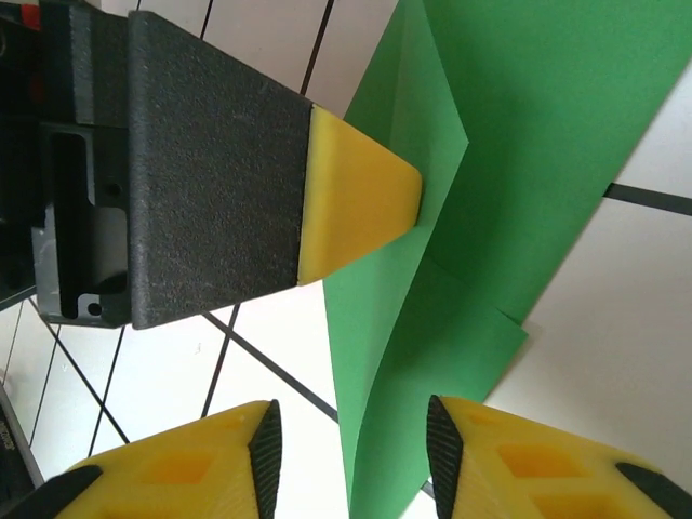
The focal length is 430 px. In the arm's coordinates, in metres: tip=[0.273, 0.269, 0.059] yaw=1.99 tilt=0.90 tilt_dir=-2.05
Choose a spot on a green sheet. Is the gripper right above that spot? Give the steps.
Green sheet: pixel (556, 85)
Spot straight below the gripper: (452, 398)
Error right in the image ≈ 0.040 m
Error up in the image ≈ 0.087 m
Image right, in the arm's axes = (cos(yaw), sin(yaw)) = (cos(1.99), sin(1.99)) = (-0.407, 0.913)
Image up, in the arm's axes = (-sin(yaw), cos(yaw)) = (-0.913, -0.407)
Move = error right × image right + error up × image up = 0.040 × (-0.407, 0.913) + 0.087 × (-0.913, -0.407) = (-0.096, 0.001) m
Goal = tip + move = (0.273, 0.269) + (-0.096, 0.001) = (0.177, 0.270) m
Distance to move = √((-0.096)² + 0.001²) = 0.096 m
Lined up (within 0.02 m)? 0.096 ≥ 0.02, so no
